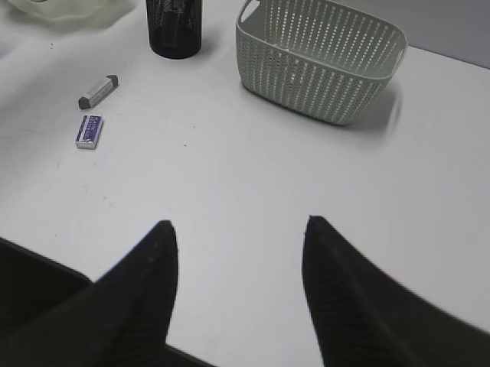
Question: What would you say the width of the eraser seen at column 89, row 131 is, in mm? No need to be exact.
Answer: Around 24 mm

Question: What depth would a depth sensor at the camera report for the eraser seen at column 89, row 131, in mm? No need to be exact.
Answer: Around 436 mm

